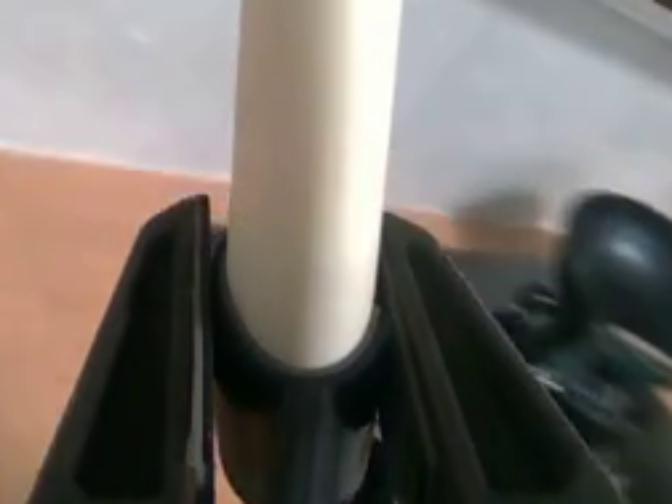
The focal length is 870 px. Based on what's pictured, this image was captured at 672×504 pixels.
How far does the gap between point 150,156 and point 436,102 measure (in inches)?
12.80

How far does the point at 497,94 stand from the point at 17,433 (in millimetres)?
682

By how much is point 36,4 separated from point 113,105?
5.34 inches

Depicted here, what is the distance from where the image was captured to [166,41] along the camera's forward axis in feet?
2.34

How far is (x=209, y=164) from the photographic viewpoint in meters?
0.83

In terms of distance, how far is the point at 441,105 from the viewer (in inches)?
38.07

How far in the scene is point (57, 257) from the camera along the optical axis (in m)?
0.63

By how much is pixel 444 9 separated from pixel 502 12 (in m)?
0.08

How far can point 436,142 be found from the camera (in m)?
1.02

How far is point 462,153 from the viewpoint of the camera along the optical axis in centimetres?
107.4

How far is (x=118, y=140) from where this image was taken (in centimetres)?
77.4

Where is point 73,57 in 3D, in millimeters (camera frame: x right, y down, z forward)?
(-208, -155, 675)

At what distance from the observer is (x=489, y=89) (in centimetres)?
98.7

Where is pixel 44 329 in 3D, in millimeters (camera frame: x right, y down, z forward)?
(-199, 52, 574)

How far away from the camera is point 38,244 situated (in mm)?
621

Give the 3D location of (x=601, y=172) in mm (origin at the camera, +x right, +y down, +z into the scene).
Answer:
(365, -112, 1277)
